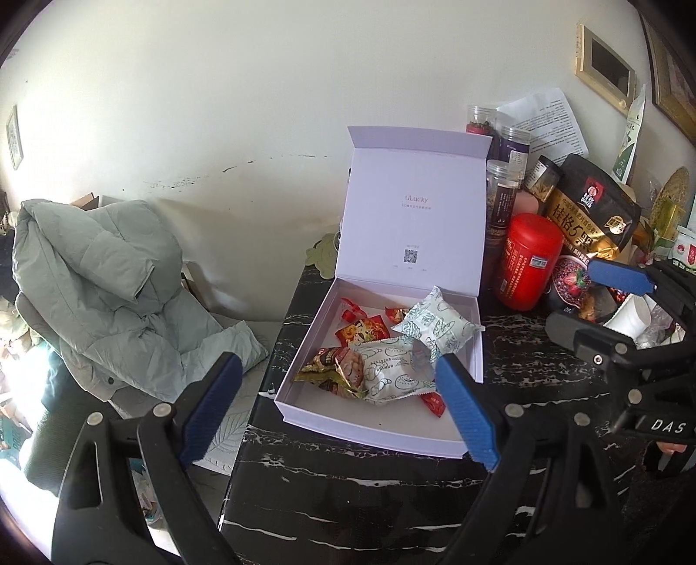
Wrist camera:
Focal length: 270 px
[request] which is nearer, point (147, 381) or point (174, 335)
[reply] Point (147, 381).
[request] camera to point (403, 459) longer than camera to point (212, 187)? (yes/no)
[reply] No.
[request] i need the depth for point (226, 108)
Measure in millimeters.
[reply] ~467 mm.
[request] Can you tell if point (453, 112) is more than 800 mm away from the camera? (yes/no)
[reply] No.
